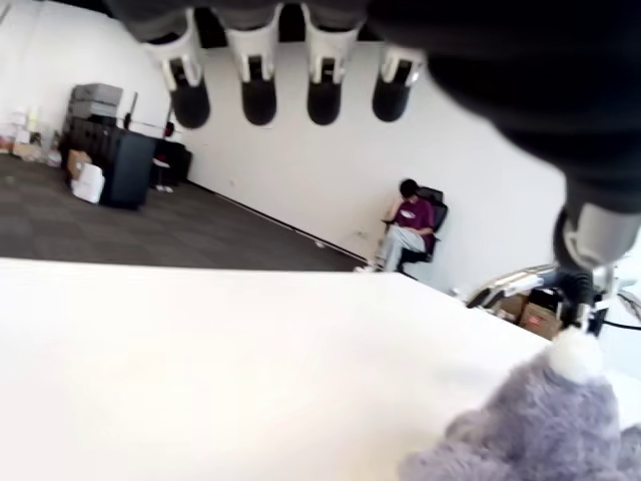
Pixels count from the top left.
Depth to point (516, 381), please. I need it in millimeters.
The camera is 206 millimeters from point (516, 381).
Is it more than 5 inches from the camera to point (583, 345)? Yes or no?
yes
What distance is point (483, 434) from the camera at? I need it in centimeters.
Depth: 20.0 centimeters.
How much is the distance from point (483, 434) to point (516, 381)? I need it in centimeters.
Roughly 3.6 centimeters in a straight line.
